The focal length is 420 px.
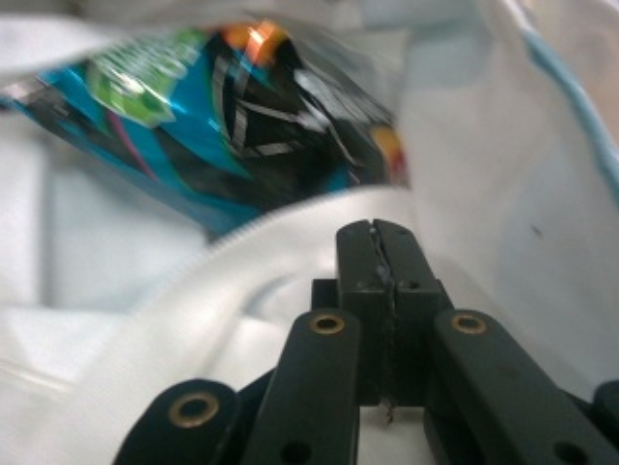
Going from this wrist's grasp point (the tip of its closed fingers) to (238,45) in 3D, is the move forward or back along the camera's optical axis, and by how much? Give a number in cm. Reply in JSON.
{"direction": "forward", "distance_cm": 6.0}

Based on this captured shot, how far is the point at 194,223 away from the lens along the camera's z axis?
214 mm

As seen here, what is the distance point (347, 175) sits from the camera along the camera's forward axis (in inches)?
6.59

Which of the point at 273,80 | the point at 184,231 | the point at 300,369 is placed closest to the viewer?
the point at 300,369

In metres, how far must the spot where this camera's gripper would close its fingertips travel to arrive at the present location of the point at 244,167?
0.081

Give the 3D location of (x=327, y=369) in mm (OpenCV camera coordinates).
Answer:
(3, 20, 61)

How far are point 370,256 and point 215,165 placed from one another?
0.101 meters

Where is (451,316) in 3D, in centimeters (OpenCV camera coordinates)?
(2.5, 1.5, 7.2)

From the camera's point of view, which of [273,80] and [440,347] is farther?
[273,80]

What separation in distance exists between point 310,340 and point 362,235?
4.5cm

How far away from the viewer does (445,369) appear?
6.4 cm

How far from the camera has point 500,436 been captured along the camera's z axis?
0.048m

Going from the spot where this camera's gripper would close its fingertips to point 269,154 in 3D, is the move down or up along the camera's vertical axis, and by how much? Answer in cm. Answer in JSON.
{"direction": "up", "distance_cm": 3.8}

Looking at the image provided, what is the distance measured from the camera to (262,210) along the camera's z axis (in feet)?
0.606

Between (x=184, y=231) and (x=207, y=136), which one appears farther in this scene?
(x=184, y=231)

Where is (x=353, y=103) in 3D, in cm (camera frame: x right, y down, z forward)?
(1.8, -5.4, 17.5)

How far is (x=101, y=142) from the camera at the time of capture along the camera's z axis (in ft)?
0.592

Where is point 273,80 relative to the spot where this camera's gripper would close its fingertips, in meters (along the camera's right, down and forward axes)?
(-0.030, -0.067, 0.056)

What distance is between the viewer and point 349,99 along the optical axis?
0.175m

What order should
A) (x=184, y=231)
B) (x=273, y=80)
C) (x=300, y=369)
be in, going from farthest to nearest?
1. (x=184, y=231)
2. (x=273, y=80)
3. (x=300, y=369)

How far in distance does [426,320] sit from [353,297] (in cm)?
1.4

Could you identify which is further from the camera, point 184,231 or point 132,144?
point 184,231

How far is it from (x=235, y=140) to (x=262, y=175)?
0.057ft

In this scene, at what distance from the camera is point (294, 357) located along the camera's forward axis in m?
0.064

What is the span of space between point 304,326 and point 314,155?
0.107m

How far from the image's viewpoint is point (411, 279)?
8.1cm
